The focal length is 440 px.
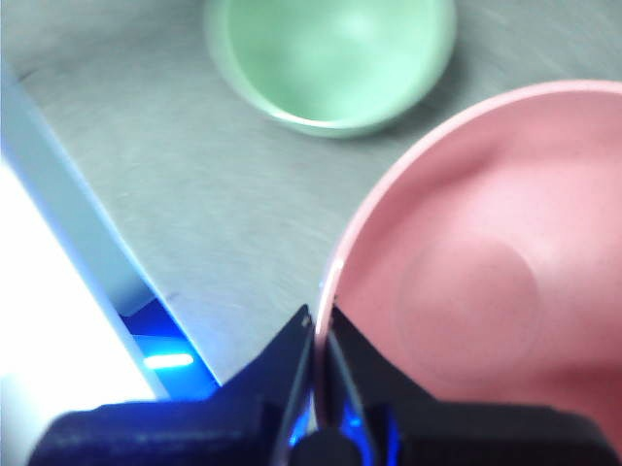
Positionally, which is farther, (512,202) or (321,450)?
(512,202)

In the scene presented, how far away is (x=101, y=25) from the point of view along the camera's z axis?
1.190 ft

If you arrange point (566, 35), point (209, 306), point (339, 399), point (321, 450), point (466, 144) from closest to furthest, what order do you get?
point (321, 450) < point (339, 399) < point (466, 144) < point (209, 306) < point (566, 35)

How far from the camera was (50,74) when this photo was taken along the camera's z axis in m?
0.357

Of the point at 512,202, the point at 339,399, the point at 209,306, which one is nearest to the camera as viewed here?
the point at 339,399

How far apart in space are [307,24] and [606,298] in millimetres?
289

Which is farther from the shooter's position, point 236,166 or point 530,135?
point 236,166

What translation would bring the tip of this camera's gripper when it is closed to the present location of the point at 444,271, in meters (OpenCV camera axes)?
(0.050, -0.013, 0.055)

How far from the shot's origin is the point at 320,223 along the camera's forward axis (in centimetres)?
33.1

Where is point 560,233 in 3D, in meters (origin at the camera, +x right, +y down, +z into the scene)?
(0.095, 0.001, 0.173)

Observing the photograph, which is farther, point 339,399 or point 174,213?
point 174,213

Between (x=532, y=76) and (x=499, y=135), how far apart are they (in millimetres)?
246

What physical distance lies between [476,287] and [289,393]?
4.67 inches

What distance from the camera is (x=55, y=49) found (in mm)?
361

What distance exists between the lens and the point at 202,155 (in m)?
0.341

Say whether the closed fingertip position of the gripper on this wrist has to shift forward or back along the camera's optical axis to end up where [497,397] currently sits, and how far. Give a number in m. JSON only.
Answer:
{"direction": "forward", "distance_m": 0.049}

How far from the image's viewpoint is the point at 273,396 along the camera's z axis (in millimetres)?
81

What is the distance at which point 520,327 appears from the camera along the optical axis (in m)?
0.178

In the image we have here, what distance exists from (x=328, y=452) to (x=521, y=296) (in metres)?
0.138

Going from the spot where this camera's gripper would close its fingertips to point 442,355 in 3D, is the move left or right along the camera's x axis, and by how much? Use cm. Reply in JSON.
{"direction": "right", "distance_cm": 4.9}

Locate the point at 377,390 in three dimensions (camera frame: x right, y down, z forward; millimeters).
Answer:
(11, 30, 83)

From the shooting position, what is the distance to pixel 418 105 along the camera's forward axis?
34.4 centimetres

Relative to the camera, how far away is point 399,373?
0.296 ft

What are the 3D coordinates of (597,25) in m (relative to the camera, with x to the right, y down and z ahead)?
(0.222, -0.165, 0.349)

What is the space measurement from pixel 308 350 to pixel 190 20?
13.51 inches

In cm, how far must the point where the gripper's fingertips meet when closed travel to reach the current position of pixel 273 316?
20.3

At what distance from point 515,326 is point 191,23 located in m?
0.333
